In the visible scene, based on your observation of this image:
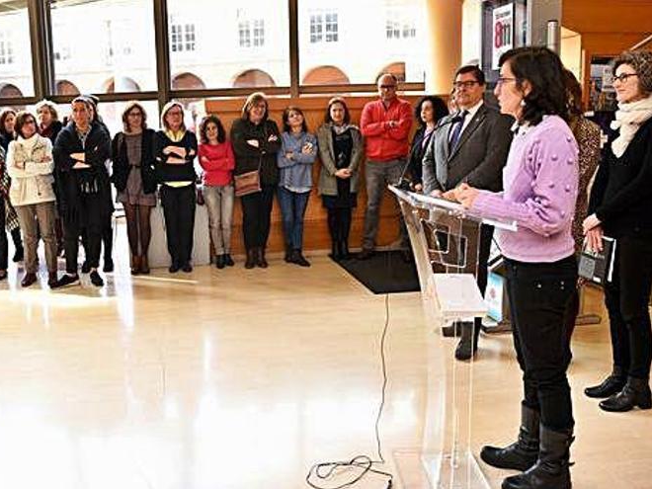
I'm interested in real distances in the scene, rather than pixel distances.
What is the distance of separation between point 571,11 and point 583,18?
0.10 metres

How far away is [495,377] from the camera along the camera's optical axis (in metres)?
4.07

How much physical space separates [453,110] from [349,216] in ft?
7.62

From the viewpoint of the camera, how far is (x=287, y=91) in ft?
27.4

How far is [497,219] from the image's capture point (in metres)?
2.38

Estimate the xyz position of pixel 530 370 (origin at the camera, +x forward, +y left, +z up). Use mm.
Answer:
(2649, -697, -430)

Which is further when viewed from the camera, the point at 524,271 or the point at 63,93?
the point at 63,93

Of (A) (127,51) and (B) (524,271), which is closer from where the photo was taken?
(B) (524,271)

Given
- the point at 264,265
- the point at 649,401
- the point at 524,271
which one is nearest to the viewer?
the point at 524,271

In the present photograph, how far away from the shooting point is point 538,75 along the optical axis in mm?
2478

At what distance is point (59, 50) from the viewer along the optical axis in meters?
8.60

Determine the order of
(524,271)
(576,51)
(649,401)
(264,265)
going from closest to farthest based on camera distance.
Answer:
(524,271), (649,401), (576,51), (264,265)

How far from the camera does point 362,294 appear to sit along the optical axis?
5.85m

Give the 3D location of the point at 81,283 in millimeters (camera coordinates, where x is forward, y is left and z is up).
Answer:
(6277, 2015, -318)

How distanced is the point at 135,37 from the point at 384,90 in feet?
10.3

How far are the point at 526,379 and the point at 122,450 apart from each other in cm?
171

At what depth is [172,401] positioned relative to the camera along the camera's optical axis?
3.79 m

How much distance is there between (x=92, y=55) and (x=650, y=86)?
6.74 m

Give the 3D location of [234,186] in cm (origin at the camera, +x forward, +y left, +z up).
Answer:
(682, 81, 52)

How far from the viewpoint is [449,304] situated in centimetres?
245

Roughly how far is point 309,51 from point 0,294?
4204mm

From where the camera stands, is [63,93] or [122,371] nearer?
[122,371]

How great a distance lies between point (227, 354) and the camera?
4489 millimetres
